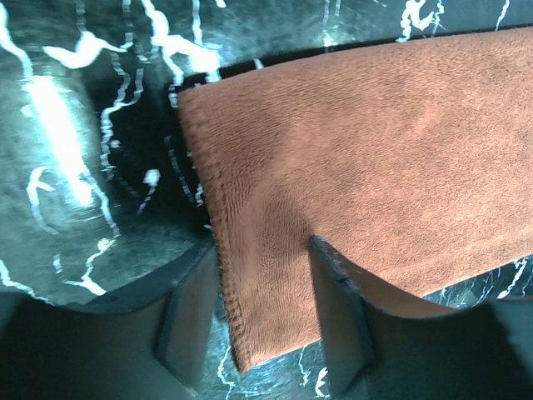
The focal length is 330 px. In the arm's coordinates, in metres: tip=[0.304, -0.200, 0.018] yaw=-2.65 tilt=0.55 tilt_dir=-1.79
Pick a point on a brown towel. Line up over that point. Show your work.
Brown towel: pixel (387, 150)
Spot straight below the gripper: (263, 245)
Gap right in the image ≈ 0.058 m
Gap up in the image ≈ 0.040 m
Image right, in the arm's axes = (cos(yaw), sin(yaw)) = (cos(-2.65), sin(-2.65)) = (-0.882, -0.472)
Image up, in the arm's axes = (-sin(yaw), cos(yaw)) = (0.472, -0.882)
Move = gap right × image right + gap up × image up = 0.058 × (-0.882, -0.472) + 0.040 × (0.472, -0.882) = (-0.032, -0.063) m
Goal = tip + move = (0.304, -0.200) + (-0.032, -0.063) = (0.272, -0.263) m
Length of the move = √((-0.032)² + (-0.063)²) = 0.071 m
Lined up before the move (within 0.02 m)? 0.071 ≥ 0.02, so no
